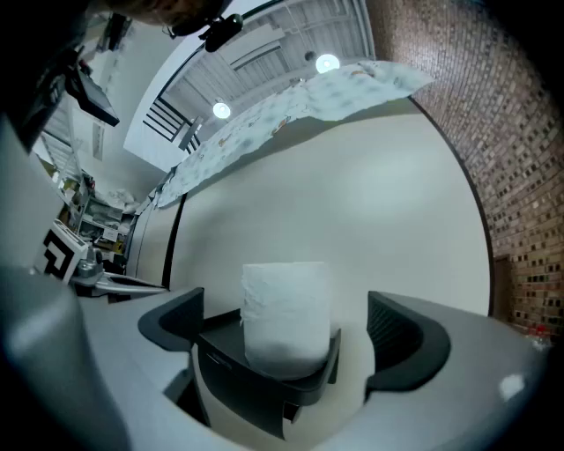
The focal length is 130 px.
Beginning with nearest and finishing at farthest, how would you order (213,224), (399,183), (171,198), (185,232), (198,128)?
(399,183), (213,224), (185,232), (171,198), (198,128)

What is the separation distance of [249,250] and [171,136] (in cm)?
366.6

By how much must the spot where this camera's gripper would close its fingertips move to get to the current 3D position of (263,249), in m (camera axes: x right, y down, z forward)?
(-0.030, -0.008, 0.131)

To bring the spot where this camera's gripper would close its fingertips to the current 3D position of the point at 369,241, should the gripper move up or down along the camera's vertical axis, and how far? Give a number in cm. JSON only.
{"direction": "up", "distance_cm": 3.1}

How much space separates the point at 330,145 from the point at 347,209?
0.454ft

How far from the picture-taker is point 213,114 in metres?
2.84

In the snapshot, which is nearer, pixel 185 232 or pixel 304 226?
pixel 304 226

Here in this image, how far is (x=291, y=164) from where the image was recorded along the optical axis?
26.3 cm

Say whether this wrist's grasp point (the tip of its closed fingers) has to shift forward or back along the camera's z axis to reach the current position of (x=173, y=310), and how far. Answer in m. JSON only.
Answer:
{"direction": "back", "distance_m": 0.051}

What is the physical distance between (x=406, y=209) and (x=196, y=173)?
0.70 meters

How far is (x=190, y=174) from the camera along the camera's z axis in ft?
1.80

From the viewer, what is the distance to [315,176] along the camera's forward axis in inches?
8.90

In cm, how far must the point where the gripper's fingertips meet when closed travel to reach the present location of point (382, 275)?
13.4

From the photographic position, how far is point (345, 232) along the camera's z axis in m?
0.17

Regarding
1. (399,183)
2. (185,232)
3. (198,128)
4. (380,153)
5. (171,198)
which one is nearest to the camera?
(399,183)

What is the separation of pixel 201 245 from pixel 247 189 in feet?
0.71

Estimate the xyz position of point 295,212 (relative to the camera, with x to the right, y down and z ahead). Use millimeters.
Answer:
(21, -21, 225)

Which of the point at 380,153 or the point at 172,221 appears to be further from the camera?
the point at 172,221

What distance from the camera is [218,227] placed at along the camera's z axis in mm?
331

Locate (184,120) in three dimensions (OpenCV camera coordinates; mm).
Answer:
(-2246, -2394, 2120)

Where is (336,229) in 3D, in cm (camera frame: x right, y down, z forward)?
(7.6, 0.6, 18.3)

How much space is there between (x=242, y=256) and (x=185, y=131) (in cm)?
385.8

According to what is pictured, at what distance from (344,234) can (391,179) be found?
112 mm

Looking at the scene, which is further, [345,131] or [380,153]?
[345,131]

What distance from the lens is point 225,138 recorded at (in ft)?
1.62

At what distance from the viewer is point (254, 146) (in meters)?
0.32

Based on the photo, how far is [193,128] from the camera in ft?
7.93
